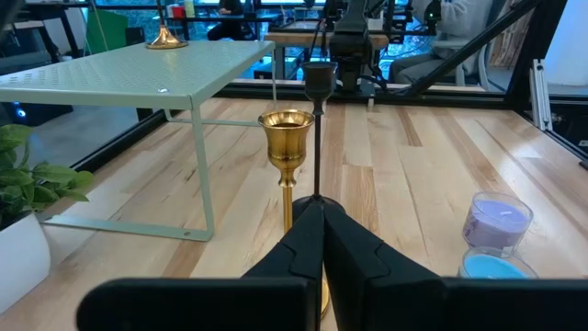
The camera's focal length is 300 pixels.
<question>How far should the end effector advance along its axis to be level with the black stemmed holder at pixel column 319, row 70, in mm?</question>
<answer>172mm</answer>
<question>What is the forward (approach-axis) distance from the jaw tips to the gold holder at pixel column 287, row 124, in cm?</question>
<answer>8.5cm</answer>
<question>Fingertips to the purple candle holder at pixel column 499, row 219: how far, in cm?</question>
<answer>26.2cm</answer>
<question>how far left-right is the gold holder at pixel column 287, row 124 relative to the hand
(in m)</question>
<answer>left 0.016m</answer>
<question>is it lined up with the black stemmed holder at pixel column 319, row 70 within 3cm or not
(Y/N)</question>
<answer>N</answer>
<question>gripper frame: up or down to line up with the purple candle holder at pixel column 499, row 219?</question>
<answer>down</answer>
